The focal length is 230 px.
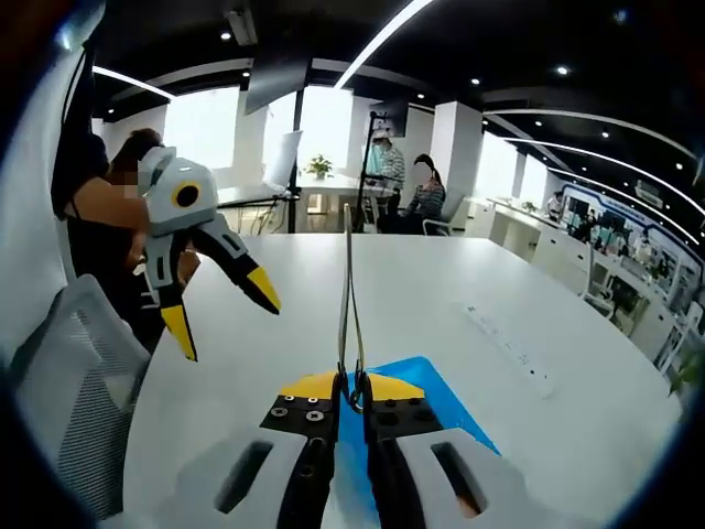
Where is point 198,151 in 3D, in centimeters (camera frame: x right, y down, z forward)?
(-291.2, -221.6, 325.3)

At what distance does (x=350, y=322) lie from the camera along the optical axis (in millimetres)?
387

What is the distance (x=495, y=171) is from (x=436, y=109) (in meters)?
1.973

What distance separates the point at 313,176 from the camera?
2.970 meters

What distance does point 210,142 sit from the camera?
10.751ft

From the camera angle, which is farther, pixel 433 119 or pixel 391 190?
pixel 433 119

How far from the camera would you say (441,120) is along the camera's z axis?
3.595 m

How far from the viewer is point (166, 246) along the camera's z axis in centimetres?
16.9

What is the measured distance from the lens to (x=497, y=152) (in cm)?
416.3

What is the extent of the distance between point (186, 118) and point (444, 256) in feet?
16.063

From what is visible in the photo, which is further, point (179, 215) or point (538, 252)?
point (538, 252)

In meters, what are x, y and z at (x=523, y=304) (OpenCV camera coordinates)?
(0.444, 0.093, 0.485)

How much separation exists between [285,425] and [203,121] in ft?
16.212

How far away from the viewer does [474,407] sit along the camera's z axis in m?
0.237

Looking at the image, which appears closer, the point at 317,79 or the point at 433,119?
the point at 317,79

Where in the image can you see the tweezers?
[347, 298]

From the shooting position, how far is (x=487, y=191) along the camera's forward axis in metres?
4.426

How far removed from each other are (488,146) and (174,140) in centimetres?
652.5
